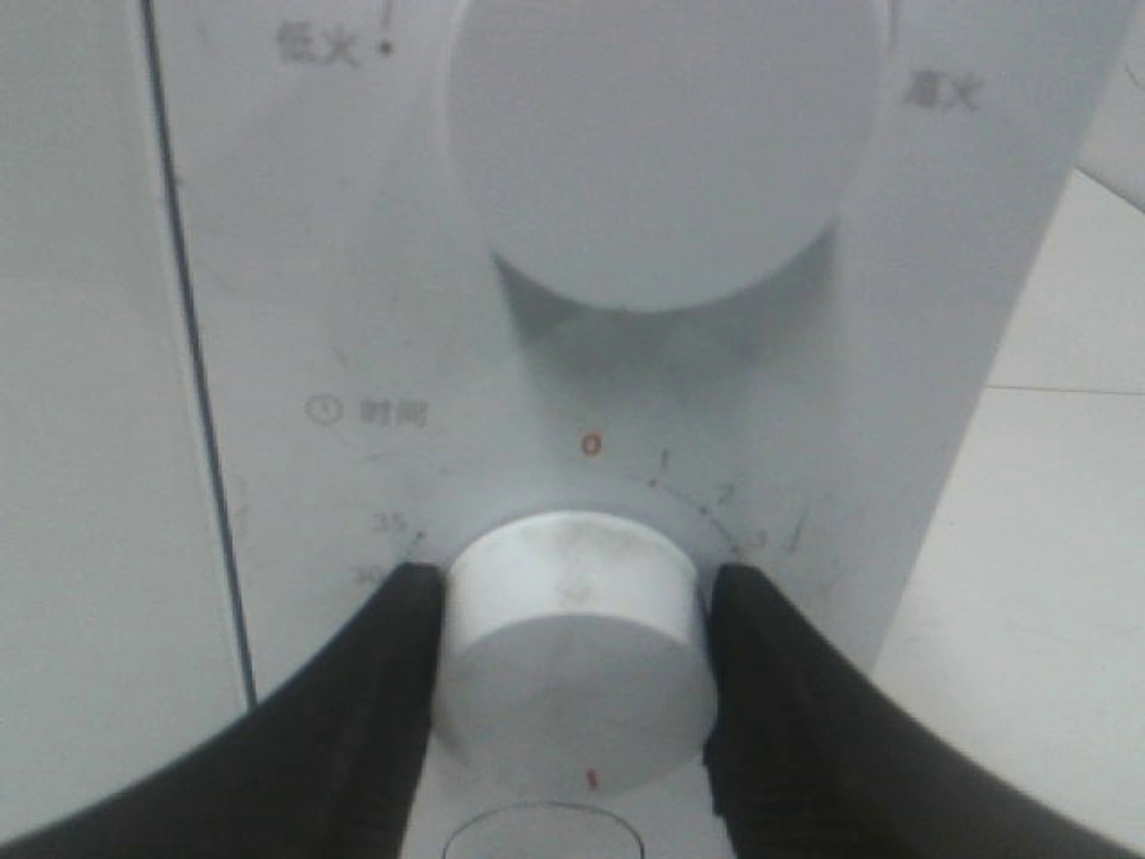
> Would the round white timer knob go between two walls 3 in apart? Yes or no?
Yes.
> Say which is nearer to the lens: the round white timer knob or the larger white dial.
The larger white dial.
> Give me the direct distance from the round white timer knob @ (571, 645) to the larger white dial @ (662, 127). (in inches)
Around 2.4 in.
